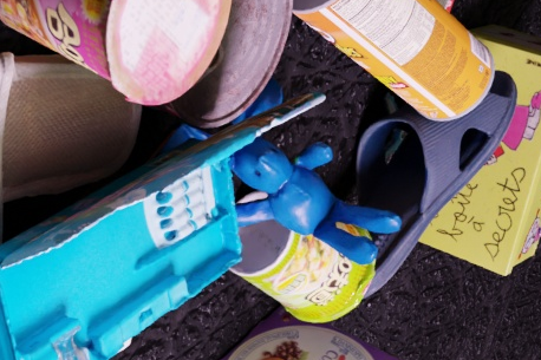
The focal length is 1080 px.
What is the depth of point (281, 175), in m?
0.76
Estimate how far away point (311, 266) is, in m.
0.84
